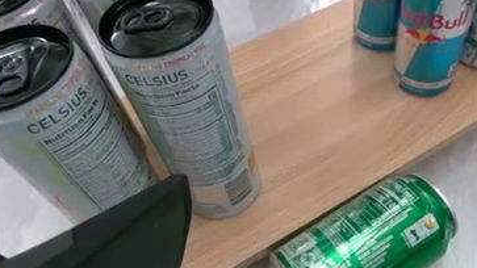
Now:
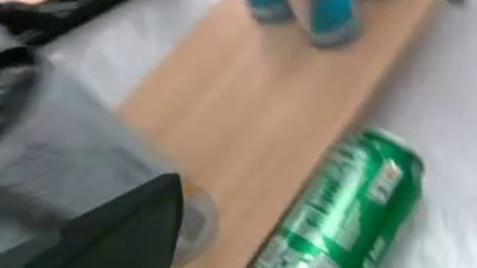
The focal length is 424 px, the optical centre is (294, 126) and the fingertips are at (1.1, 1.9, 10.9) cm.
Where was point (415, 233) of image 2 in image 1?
out of view
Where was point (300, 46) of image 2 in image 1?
[386, 80]
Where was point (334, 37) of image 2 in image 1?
[419, 86]
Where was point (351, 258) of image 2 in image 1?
out of view
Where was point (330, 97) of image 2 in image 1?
[395, 136]
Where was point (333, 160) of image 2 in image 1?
[381, 190]
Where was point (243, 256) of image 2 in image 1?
[271, 236]
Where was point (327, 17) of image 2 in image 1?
[425, 68]
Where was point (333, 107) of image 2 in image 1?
[395, 144]
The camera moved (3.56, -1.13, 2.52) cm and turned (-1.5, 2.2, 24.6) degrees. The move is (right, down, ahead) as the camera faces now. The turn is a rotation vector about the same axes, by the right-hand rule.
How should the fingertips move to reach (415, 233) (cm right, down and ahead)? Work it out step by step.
Same point in image 1: out of view, so can't triangulate
Estimated depth ≈ 29.0 cm
Right of the camera = (x - centre x) · depth / focal length = (415 - 294) · 29.0 / 424 = 8.3 cm
Down from the camera = (y - centre y) · depth / focal length = (233 - 126) · 29.0 / 424 = 7.3 cm
Offset = (right, down, depth) - fingertips = (8.3, 7.3, 29.0) - (1.1, 1.9, 10.9) = (7.2, 5.4, 18.1) cm
Between the fingers? no
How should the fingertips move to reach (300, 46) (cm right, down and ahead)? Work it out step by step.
Same point in image 1: (386, 80)
Lens distortion: small
Without the rotation = (386, 80) rotated by (1.5, -2.2, -24.6) degrees = (340, 39)
Parallax in x = 340 - 300 = 40 px
Pixels from centre = 340 - 294 = 46 px
Depth = (focal length · move right - pixels from centre · move ahead) / parallax = (424 · 3.56 - 46 · 2.52) / 40 = (1509.44 - 115.92) / 40 = 1393.52 / 40 = 34.8 cm
Right of the camera = (x - centre x) · depth / focal length = (300 - 294) · 34.8 / 424 = 0.5 cm
Down from the camera = (y - centre y) · depth / focal length = (46 - 126) · 34.8 / 424 = -6.6 cm
Offset = (right, down, depth) - fingertips = (0.5, -6.6, 34.8) - (1.1, 1.9, 10.9) = (-0.6, -8.5, 23.9) cm
Between the fingers? no
